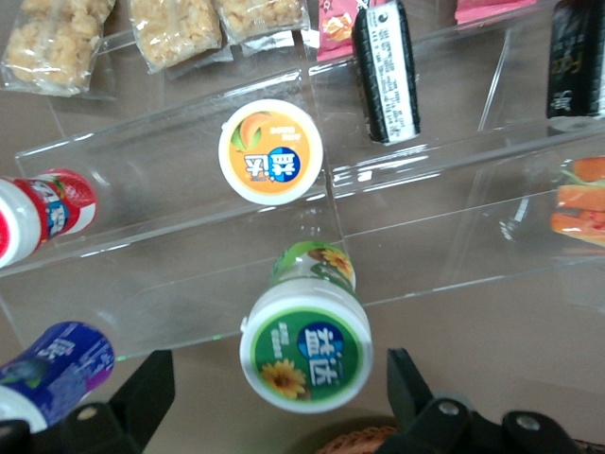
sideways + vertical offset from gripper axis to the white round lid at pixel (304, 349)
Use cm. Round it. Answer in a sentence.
Shift 1 cm to the right and 1 cm up.
